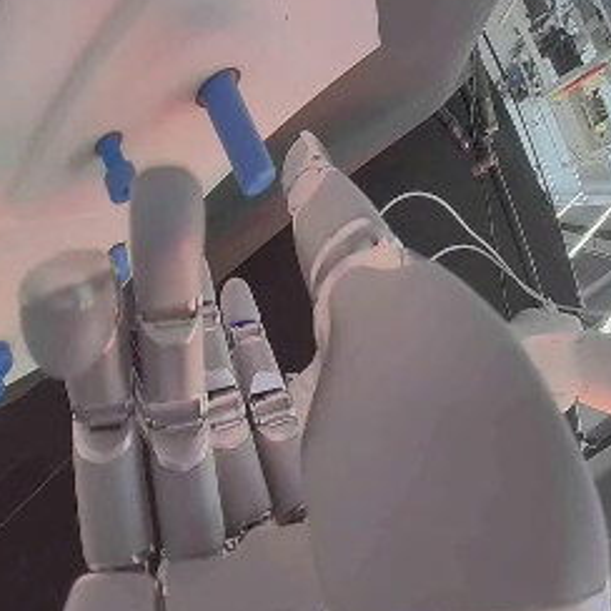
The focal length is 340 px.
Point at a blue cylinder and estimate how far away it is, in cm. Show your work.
Position in the image: (219, 96)
Endpoints: (214, 76), (259, 193)
Size in the image = √((259 - 214)² + (193 - 76)²) = 125 px
Actual size ≈ 4.7 cm
Depth = focal length · actual size / size in the image = 340 · 4.7 / 125 = 12.8 cm
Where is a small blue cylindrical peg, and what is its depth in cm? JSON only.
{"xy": [118, 171], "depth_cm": 10.8}
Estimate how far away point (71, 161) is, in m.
0.103
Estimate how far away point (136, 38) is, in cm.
8.2
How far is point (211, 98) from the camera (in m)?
0.126
